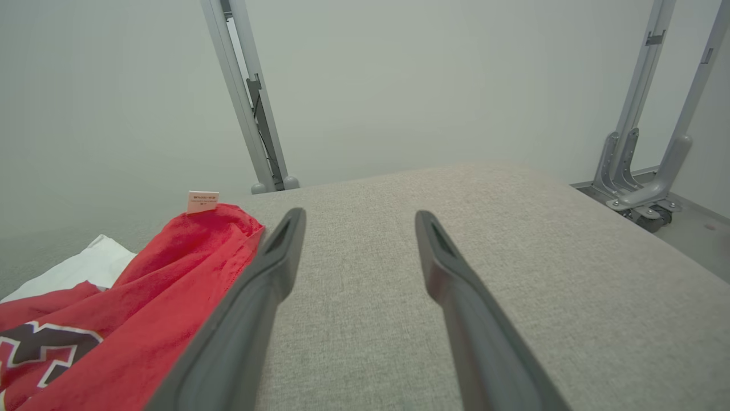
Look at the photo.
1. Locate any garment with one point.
<170, 274>
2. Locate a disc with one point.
I can't spot any disc.
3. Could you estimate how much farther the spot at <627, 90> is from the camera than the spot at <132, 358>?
The spot at <627, 90> sits 57.4 cm further back.
